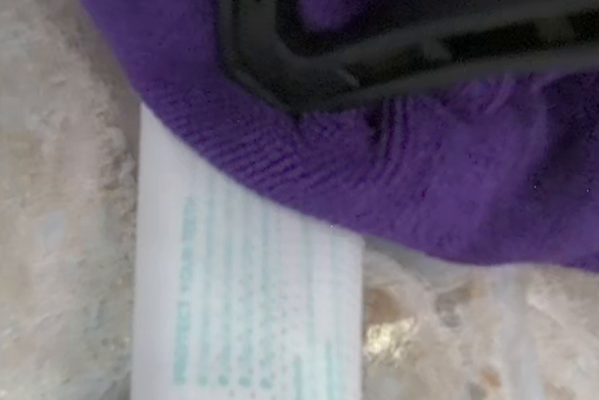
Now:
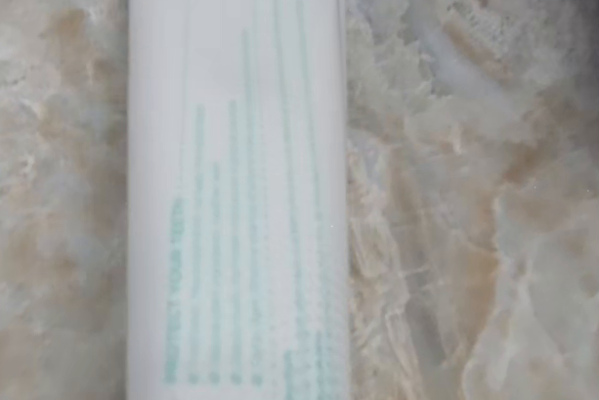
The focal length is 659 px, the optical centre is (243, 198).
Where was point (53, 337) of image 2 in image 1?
out of view
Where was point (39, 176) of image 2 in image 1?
out of view
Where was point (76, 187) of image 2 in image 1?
out of view
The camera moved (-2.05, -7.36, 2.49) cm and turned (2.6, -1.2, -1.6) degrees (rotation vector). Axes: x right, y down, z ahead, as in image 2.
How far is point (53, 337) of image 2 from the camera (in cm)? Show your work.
In image 1: out of view, so can't triangulate
Depth by eye ≈ 10.8 cm
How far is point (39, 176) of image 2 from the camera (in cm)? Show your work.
In image 1: out of view, so can't triangulate
Depth by eye ≈ 11.7 cm
